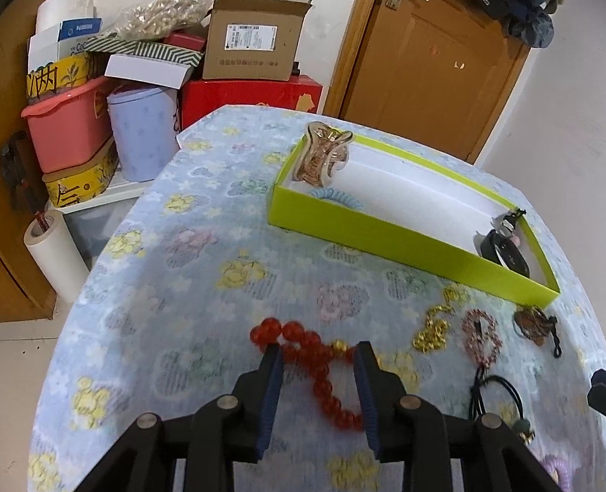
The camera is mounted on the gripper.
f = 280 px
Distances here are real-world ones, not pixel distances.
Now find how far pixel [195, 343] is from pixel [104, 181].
Roughly 70.1cm.
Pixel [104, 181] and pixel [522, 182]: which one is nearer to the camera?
It's pixel [104, 181].
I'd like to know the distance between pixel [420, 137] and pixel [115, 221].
Approximately 120.4cm.
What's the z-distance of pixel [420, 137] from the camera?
107.2cm.
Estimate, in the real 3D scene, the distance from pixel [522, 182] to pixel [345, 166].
My estimate is 131.8cm.
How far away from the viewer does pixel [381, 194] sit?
Depth: 26.1cm.
